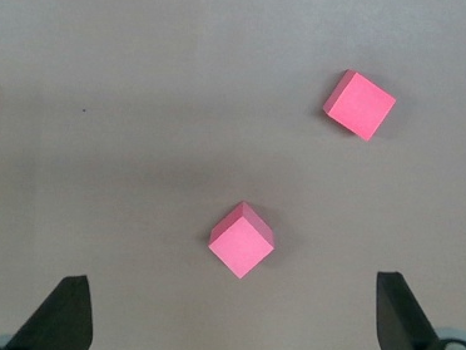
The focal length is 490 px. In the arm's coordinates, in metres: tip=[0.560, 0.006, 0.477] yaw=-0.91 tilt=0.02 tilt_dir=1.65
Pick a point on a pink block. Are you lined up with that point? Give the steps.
Pink block: at (242, 238)
Spot straight below the gripper: (260, 113)
Offset right in the image ≈ -0.025 m
Offset up in the image ≈ -0.149 m
Image right, in the arm's axes = (cos(yaw), sin(yaw)) = (cos(-0.91), sin(-0.91)) = (0.614, -0.790)
Image up, in the arm's axes = (-sin(yaw), cos(yaw)) = (0.790, 0.614)
Move = offset right * image right + offset up * image up = -0.025 * (0.614, -0.790) + (-0.149) * (0.790, 0.614) = (-0.133, -0.072) m
Target = tip + move = (0.560, 0.006) + (-0.133, -0.072) = (0.427, -0.066) m
Length of the move = sqrt((-0.133)^2 + (-0.072)^2) = 0.151 m
Lined up (within 0.02 m)? 0.151 >= 0.02, so no
